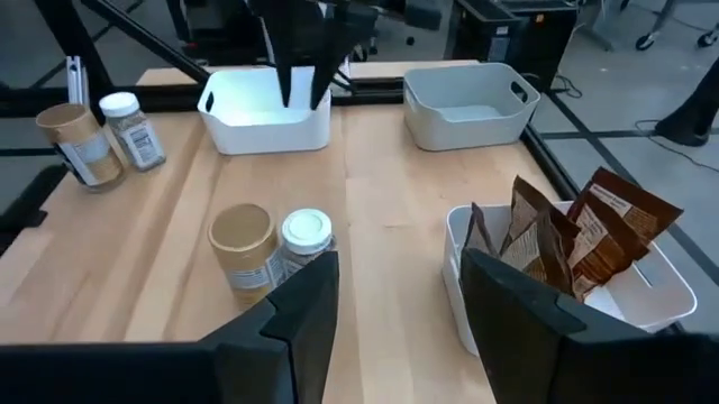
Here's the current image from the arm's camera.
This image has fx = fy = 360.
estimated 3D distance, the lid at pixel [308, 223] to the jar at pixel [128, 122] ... 0.341 meters
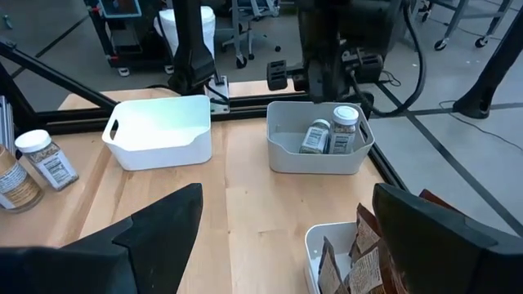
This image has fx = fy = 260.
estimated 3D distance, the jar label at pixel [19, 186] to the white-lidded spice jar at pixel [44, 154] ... 0.062 meters
